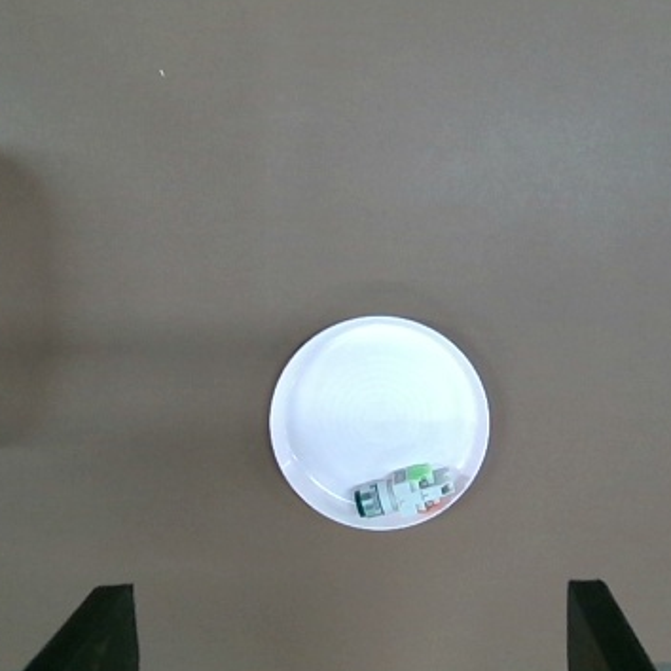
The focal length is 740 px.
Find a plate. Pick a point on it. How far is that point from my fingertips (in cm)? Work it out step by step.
Where the fingertips would meet: pixel (351, 597), depth: about 16.4 cm
Plate: pixel (378, 398), depth: about 62.8 cm
Forward = object depth - fingertip depth = 62.8 - 16.4 = 46.4 cm
Right of the fingertips: about -0.8 cm
Down from the fingertips: about -0.2 cm
Straight-line distance = sqrt(forward^2 + right^2 + down^2) = sqrt(46.4^2 + (-0.8)^2 + (-0.2)^2) = 46.4 cm
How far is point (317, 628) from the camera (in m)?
0.662
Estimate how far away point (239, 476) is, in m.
0.643
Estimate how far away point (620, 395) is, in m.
0.632
